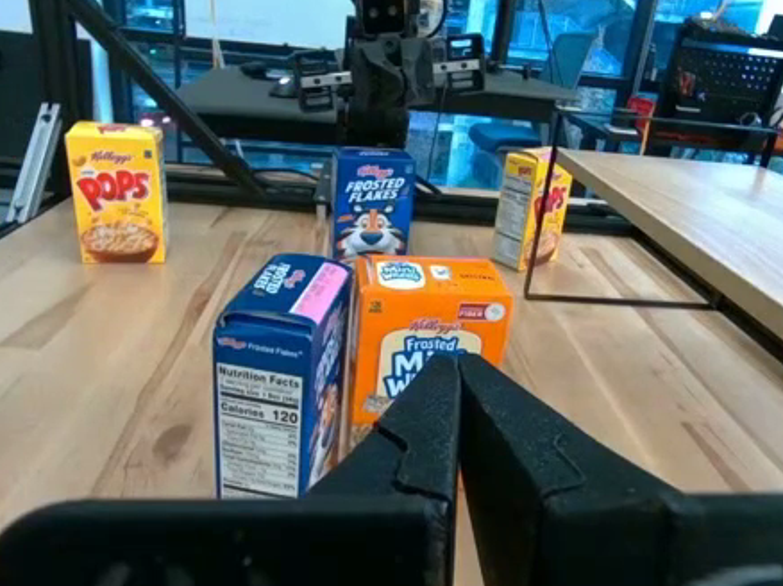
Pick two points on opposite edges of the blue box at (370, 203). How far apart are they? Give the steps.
Actual size ≈ 7.4 cm
Opposite edges: (333, 203), (412, 203)
Size in the image = 412 − 333 = 79 px
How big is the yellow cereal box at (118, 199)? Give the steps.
Actual size ≈ 12.5 cm
Opposite edges: (113, 125), (123, 262)
Size in the image = √((123 − 113)² + (262 − 125)²) = 137 px
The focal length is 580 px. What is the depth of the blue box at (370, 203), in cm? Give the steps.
Distance from the camera = focal length × actual size ÷ size in the image = 580 × 7.4 ÷ 79 = 54.3 cm
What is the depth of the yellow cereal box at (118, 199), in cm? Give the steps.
Distance from the camera = focal length × actual size ÷ size in the image = 580 × 12.5 ÷ 137 = 52.9 cm
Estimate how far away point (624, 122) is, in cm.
239.3
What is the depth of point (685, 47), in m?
2.142
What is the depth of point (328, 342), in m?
0.249
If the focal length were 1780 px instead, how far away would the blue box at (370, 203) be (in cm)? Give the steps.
Distance from the camera = focal length × actual size ÷ size in the image = 1780 × 7.4 ÷ 79 = 166.7 cm
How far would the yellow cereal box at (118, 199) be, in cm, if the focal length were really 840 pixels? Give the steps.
Distance from the camera = focal length × actual size ÷ size in the image = 840 × 12.5 ÷ 137 = 76.6 cm
